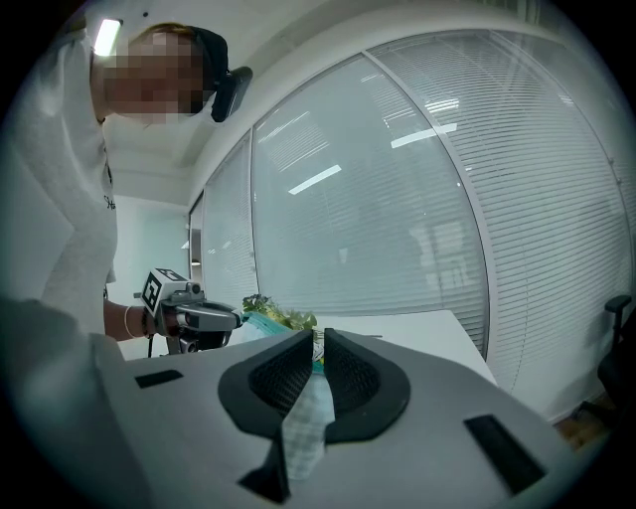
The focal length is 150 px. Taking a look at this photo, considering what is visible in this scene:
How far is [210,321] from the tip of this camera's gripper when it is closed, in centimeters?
17.9

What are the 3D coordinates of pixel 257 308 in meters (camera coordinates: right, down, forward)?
(-0.223, 0.190, 0.512)

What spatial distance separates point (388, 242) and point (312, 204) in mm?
384

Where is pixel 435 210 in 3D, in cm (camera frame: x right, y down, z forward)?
(39.7, -15.8, 42.3)

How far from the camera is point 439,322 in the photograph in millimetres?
326

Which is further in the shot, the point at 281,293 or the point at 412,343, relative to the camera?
the point at 281,293

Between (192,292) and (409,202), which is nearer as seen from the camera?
(192,292)

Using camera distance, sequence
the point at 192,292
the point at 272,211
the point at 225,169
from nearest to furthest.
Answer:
1. the point at 192,292
2. the point at 272,211
3. the point at 225,169

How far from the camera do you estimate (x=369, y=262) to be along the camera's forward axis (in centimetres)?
55.2

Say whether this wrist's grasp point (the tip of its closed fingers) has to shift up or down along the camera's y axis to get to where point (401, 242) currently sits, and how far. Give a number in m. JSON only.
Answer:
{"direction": "up", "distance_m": 0.105}

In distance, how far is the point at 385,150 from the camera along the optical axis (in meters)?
0.505

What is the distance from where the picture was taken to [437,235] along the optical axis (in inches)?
16.65

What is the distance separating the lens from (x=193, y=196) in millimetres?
1894

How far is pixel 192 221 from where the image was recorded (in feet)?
6.642

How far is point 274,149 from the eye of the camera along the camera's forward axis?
0.853 m

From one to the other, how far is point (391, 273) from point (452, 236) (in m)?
0.249

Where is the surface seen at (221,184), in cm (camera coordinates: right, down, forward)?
(-100.7, -74.6, 129.9)

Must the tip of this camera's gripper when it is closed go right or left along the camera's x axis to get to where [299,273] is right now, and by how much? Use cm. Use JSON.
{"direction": "left", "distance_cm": 8.7}

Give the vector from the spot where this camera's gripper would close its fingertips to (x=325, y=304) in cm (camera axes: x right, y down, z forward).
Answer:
(3.6, 16.0, 54.1)

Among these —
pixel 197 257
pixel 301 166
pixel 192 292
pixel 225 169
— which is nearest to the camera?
pixel 192 292

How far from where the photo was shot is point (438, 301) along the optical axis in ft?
1.372

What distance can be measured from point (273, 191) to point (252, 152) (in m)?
0.532

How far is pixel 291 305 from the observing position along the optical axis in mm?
749

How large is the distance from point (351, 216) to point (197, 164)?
3132 millimetres

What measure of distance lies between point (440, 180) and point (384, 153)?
24.4 centimetres

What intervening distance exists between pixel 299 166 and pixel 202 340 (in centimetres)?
83.5

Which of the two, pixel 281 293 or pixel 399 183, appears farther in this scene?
pixel 281 293
